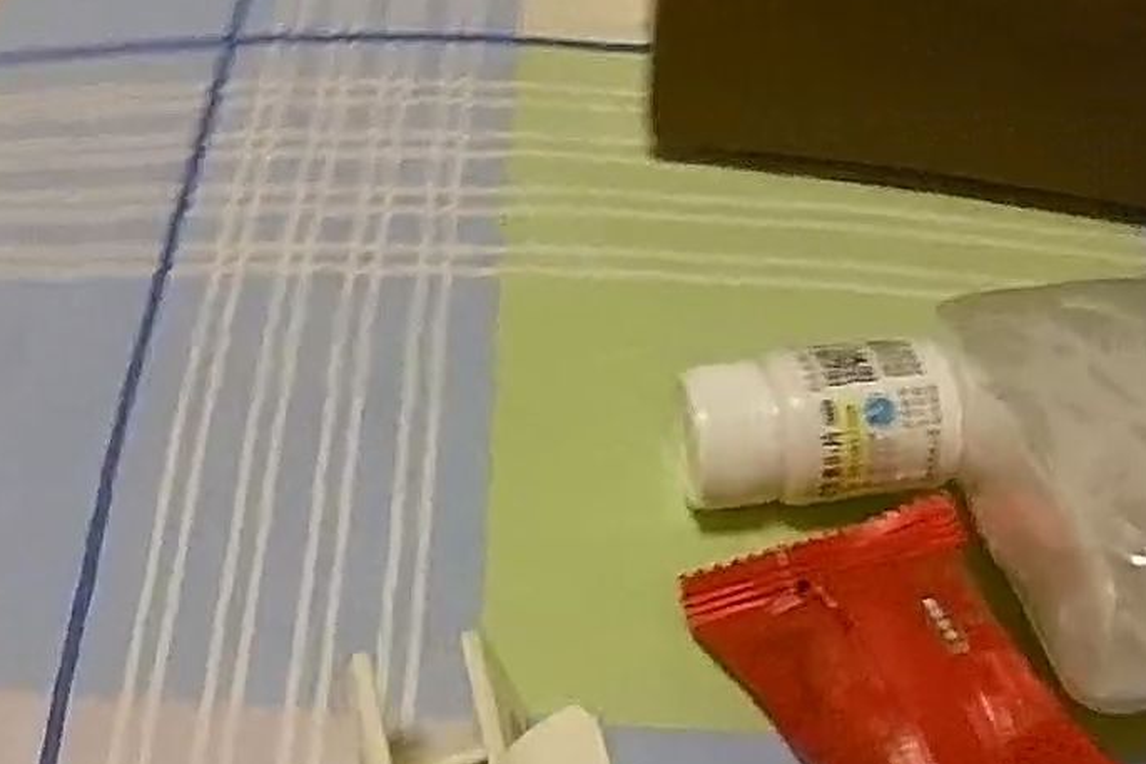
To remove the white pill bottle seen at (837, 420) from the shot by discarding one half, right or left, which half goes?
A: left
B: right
B
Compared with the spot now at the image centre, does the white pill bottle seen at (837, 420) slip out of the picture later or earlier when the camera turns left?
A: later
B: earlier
B
